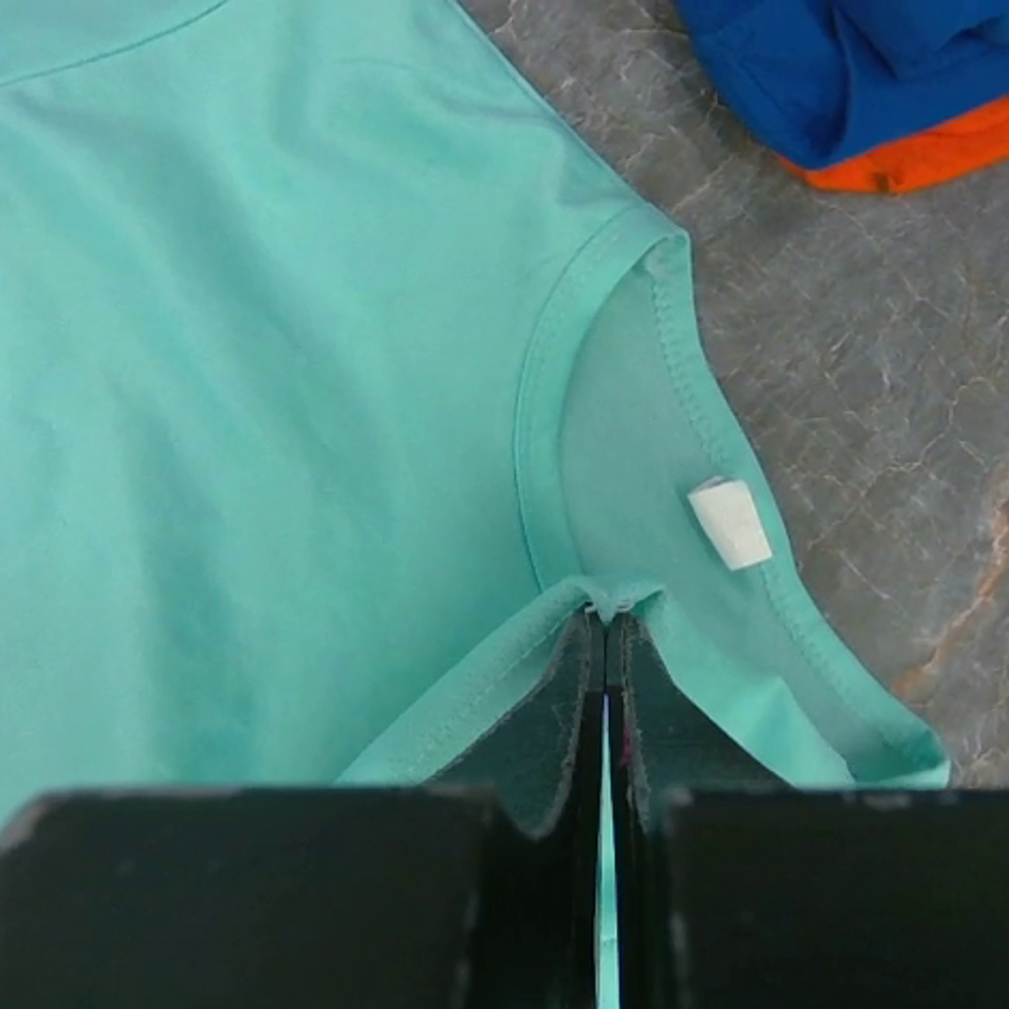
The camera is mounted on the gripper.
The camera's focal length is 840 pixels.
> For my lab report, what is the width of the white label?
Around 1.6cm across.
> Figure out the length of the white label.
About 2.7cm, I think.
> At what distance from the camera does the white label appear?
I'd say 24.8cm.
